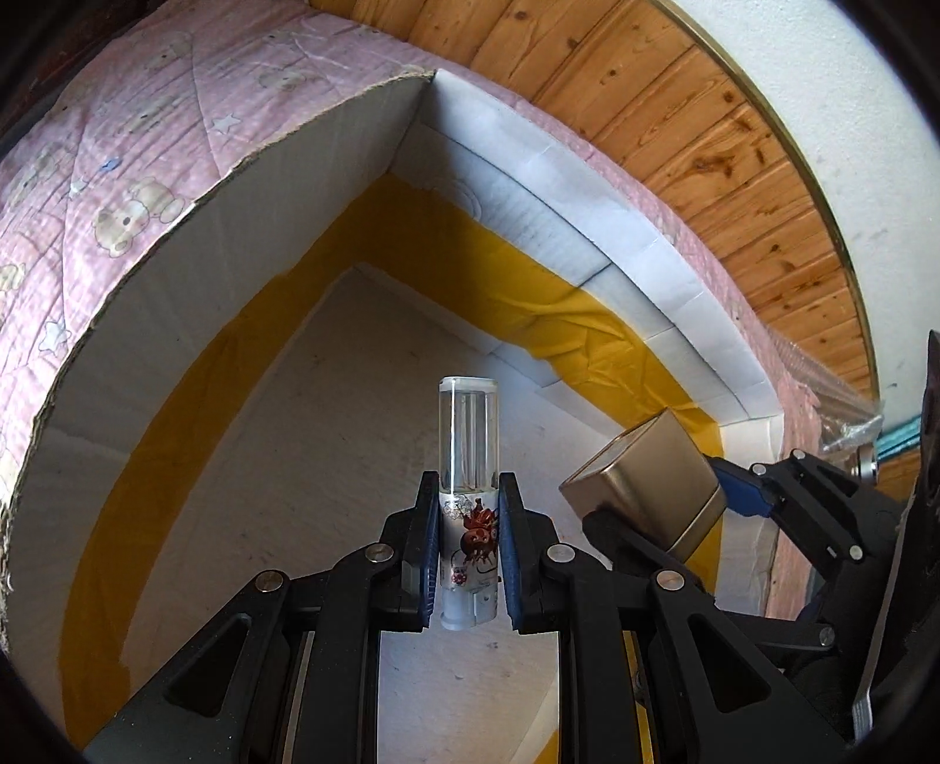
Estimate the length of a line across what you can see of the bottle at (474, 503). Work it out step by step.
Real span ≈ 1.7 cm
Edges: (439, 503), (497, 503)
Span in pixels = 497 − 439 = 58 px
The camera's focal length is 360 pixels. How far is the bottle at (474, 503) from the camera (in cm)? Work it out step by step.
Depth = focal length × real span ÷ span in pixels = 360 × 1.7 ÷ 58 = 10.6 cm
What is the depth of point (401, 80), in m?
0.07
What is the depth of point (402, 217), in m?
0.14
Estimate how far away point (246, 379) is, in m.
0.12
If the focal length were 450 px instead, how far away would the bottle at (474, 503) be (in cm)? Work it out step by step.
Depth = focal length × real span ÷ span in pixels = 450 × 1.7 ÷ 58 = 13.2 cm
